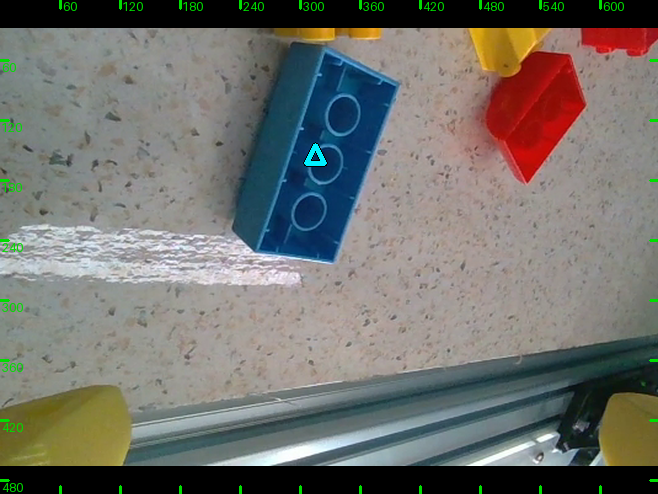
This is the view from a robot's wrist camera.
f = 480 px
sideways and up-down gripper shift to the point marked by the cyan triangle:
16 millimetres left, 27 millimetres up.
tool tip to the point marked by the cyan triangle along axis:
82 millimetres.
